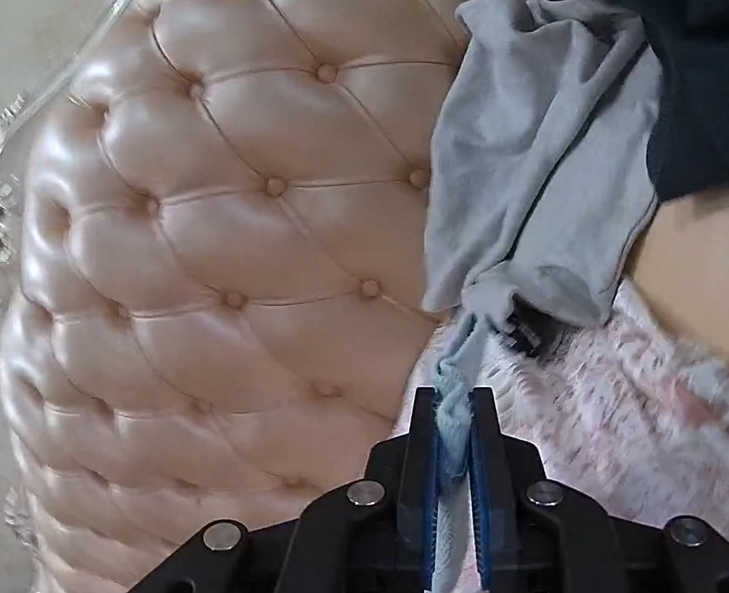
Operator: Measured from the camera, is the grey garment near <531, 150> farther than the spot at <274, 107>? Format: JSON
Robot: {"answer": false}
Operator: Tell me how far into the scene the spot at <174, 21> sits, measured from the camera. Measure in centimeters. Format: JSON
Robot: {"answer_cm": 41.1}
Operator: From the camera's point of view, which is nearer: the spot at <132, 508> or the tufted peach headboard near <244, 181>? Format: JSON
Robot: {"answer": "tufted peach headboard near <244, 181>"}
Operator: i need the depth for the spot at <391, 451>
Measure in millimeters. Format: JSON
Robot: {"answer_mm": 99}
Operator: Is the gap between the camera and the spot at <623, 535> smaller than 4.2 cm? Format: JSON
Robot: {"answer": false}
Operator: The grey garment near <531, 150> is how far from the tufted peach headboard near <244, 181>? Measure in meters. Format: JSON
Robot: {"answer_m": 0.280}
